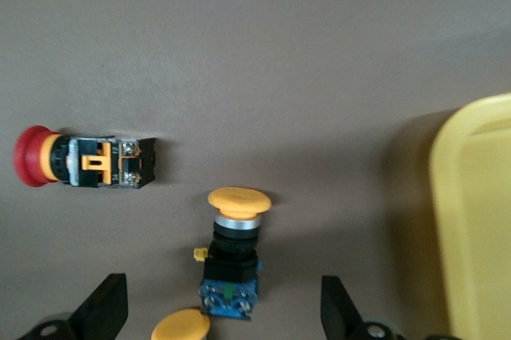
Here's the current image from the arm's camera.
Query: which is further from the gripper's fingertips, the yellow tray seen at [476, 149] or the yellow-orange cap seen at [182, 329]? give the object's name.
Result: yellow tray
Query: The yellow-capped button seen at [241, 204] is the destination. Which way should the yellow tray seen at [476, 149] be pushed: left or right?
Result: left
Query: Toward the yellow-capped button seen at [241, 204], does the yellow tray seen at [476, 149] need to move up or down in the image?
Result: down
